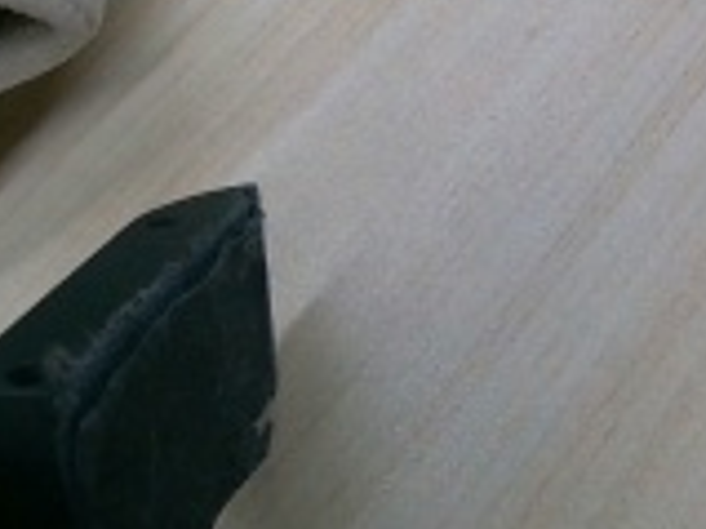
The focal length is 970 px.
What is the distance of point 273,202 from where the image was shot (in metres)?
0.12

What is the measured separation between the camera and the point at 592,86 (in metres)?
0.12

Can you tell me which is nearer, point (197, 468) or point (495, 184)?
point (197, 468)

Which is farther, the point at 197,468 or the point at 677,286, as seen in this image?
the point at 677,286

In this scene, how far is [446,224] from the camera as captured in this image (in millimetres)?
116

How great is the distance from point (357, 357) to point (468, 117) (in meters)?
0.03

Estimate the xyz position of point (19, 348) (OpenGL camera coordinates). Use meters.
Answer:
(-0.021, -0.005, -0.069)

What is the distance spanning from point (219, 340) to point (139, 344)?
0.01 metres

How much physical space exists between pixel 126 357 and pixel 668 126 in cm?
7.4

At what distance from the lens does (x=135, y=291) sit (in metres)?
0.07

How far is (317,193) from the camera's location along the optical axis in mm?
121

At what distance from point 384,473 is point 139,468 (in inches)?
1.57

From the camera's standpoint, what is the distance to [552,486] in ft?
0.34

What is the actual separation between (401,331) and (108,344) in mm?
48

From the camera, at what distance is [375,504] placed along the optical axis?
0.11m

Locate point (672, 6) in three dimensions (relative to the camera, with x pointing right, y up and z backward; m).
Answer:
(0.042, 0.034, -0.122)

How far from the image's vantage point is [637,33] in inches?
4.77

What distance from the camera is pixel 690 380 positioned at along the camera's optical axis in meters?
0.10

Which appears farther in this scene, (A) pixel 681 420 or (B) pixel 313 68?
(B) pixel 313 68

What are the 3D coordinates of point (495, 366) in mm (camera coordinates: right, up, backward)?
(16, -11, -108)

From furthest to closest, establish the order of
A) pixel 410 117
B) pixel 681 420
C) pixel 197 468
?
1. pixel 410 117
2. pixel 681 420
3. pixel 197 468

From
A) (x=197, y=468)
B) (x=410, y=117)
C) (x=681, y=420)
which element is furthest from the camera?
(x=410, y=117)

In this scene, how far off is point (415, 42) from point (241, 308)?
55 millimetres
